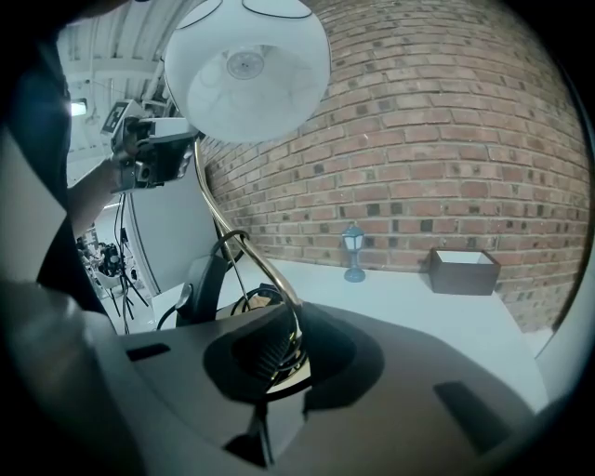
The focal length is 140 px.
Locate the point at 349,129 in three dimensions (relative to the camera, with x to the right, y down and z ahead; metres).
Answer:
(0.179, -0.372, 0.403)

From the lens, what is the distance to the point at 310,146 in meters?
0.495

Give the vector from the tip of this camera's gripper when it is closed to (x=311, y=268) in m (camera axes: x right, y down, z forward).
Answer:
(0.070, 0.086, 0.498)

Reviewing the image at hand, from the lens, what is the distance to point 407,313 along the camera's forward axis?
0.891 ft

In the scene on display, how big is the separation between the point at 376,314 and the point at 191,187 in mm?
1133

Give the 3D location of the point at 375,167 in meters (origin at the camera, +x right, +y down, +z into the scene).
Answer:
(0.257, -0.228, 0.404)

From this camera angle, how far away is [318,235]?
0.593 meters

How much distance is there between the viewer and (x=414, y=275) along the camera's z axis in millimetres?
401

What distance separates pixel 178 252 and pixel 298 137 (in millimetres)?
912

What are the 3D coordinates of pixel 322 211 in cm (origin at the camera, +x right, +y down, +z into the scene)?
(9.8, -10.1, 55.3)

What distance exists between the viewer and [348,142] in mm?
421

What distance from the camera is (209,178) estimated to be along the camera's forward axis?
0.939 metres

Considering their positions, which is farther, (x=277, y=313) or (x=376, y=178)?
(x=376, y=178)

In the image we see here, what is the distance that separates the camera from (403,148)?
1.100ft

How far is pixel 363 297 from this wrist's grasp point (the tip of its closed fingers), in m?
0.355

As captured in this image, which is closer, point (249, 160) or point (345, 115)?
point (345, 115)

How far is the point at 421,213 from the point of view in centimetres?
36.4

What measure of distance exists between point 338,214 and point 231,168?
699 millimetres

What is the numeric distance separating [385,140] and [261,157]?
542 mm

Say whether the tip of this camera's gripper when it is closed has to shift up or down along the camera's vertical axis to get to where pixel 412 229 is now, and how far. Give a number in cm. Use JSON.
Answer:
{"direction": "up", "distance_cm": 7.8}

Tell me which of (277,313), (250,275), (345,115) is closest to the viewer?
(277,313)

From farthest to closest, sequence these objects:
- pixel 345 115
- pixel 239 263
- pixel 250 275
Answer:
pixel 239 263
pixel 250 275
pixel 345 115

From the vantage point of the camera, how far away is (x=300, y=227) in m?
0.629

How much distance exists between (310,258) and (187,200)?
0.839m

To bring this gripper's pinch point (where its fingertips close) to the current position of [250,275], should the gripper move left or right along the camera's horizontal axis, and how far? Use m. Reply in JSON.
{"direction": "left", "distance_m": 0.213}

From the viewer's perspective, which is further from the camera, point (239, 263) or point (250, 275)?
point (239, 263)

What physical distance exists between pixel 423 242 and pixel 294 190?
53.4 centimetres
